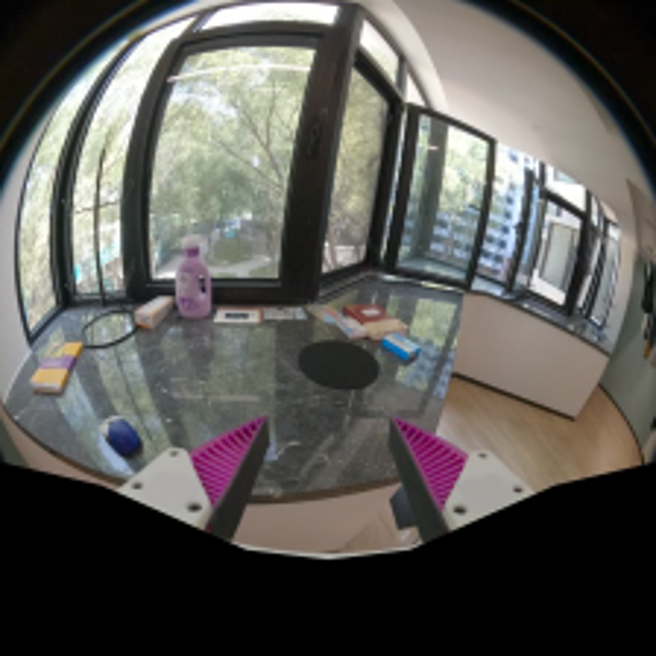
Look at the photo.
Point to the black oval mat. Answer: (x=338, y=367)
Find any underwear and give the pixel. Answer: I'd need a view that shows the underwear, and this one doesn't.
Point to a flat box, then give the depth in centimeters. Answer: (x=367, y=308), 96 centimetres
Guess how far the pink bottle is from the lens. Answer: 72 centimetres.
Of the two, the point at (x=420, y=285) and the point at (x=519, y=388), which is closest to the camera? Answer: The point at (x=420, y=285) is closest.
Which one is more distant from the lens: the point at (x=288, y=139) or the point at (x=522, y=262)? Answer: the point at (x=522, y=262)
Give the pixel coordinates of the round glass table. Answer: I can't answer that: there isn't a round glass table in the photo.
